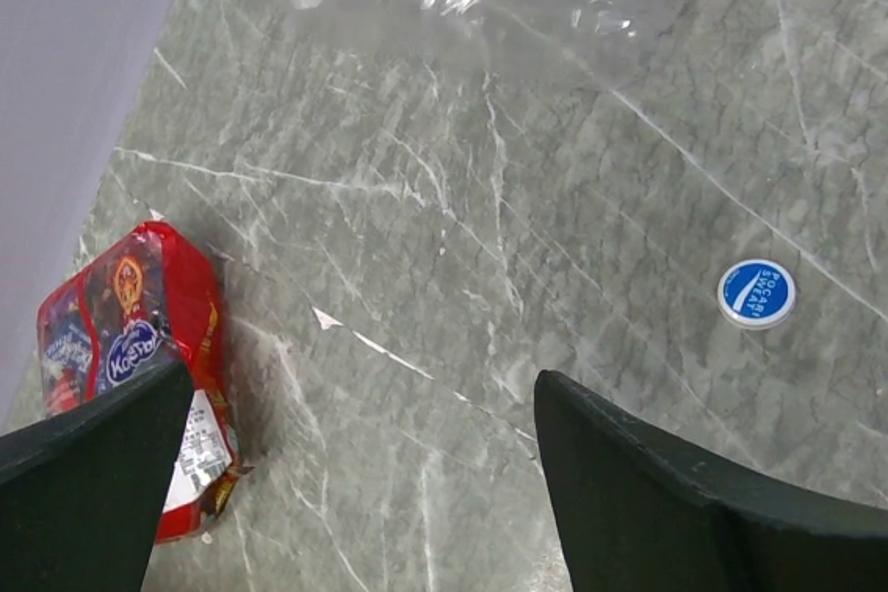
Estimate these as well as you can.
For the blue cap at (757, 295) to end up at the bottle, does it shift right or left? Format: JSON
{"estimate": "left"}
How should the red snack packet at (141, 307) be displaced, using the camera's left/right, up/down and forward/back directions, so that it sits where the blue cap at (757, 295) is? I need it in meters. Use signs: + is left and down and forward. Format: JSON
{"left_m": -0.316, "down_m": -0.005, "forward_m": -0.129}
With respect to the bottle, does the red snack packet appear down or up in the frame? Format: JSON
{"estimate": "down"}
